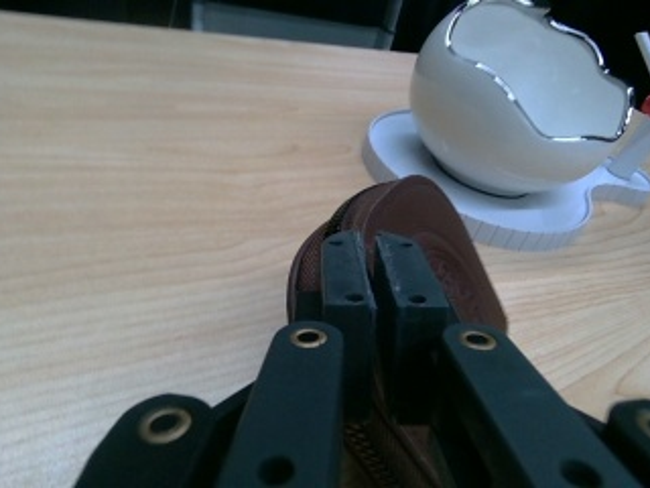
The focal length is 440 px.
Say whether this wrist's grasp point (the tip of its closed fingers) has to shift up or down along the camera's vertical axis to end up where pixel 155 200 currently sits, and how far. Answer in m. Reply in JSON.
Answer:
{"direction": "up", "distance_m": 0.031}

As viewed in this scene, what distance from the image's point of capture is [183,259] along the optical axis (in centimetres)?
20.4

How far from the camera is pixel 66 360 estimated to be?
6.09 inches

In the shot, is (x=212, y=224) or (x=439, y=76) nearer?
(x=212, y=224)

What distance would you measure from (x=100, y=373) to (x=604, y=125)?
306 mm

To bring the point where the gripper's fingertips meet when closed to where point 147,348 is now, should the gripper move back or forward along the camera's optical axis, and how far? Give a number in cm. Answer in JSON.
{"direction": "forward", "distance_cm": 5.2}

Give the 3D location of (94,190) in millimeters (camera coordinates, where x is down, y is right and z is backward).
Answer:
(-28, -120, -227)

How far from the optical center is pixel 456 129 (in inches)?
10.17

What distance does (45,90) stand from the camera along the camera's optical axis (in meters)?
0.294

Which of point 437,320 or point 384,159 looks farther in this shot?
point 384,159

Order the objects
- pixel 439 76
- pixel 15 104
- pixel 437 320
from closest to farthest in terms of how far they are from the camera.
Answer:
pixel 437 320, pixel 439 76, pixel 15 104

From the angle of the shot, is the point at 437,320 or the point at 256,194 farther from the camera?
the point at 256,194

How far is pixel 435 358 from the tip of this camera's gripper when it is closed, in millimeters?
41

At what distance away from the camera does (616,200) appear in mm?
358

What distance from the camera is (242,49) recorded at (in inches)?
17.49

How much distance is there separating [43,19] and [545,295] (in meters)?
0.461

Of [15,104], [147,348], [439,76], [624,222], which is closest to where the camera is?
[147,348]

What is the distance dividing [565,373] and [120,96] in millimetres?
324

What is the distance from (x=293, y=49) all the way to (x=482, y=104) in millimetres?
304

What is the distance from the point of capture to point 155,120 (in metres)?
0.296

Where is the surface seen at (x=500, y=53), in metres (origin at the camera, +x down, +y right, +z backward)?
(-0.131, 0.121, -0.303)

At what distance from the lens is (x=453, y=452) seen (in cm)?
6.8

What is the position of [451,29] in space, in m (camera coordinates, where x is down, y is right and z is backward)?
(-0.124, 0.073, -0.254)

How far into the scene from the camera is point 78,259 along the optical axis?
7.49 inches

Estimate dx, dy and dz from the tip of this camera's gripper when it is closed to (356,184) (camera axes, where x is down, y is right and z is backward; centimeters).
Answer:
(-4.7, 1.2, -17.8)

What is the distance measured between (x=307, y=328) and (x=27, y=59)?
36.2 cm

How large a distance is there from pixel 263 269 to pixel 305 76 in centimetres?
27.4
